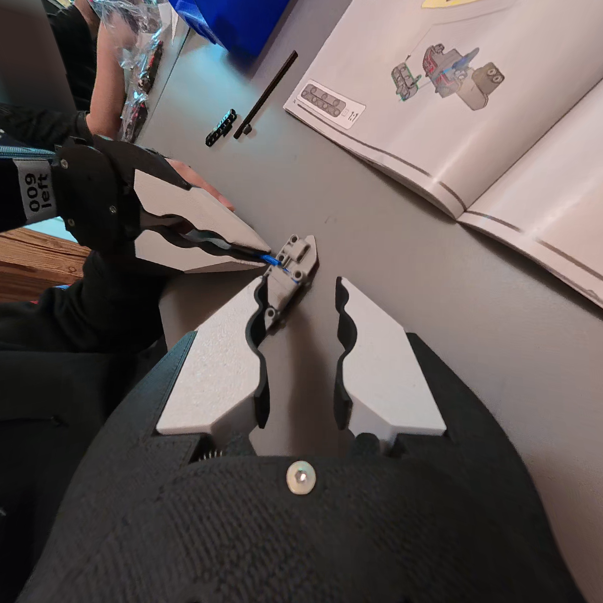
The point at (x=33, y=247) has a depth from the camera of 25.5 inches.
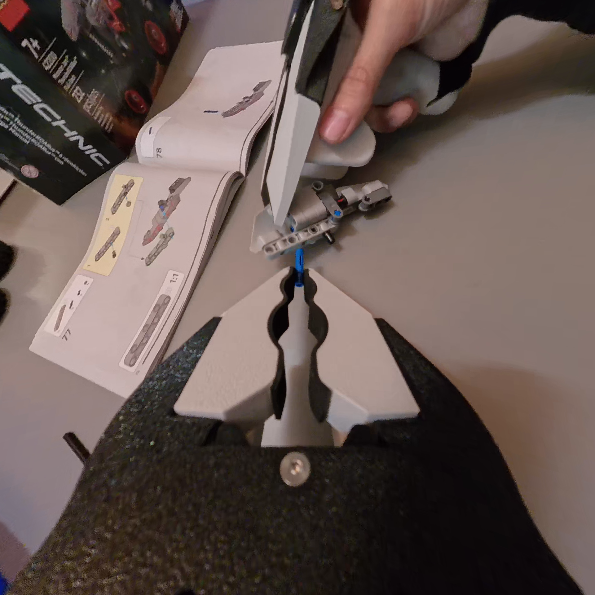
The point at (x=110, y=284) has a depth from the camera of 8.3 inches.
